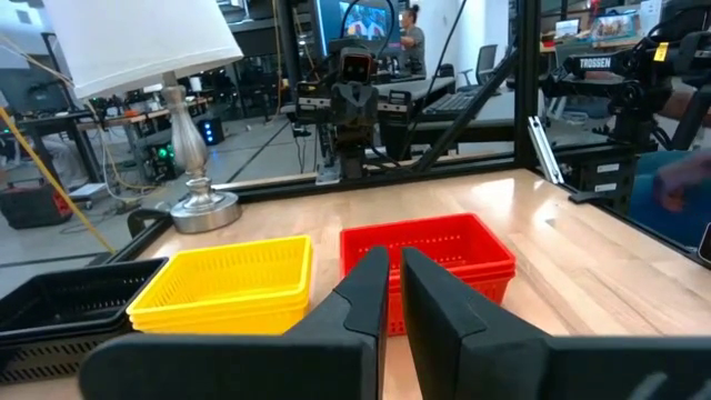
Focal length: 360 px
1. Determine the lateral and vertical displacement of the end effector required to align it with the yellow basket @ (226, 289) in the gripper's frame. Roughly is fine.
left 16 centimeters; down 18 centimeters
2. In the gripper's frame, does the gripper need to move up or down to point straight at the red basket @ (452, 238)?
down
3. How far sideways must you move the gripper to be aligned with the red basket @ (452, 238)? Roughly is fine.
right 9 centimeters
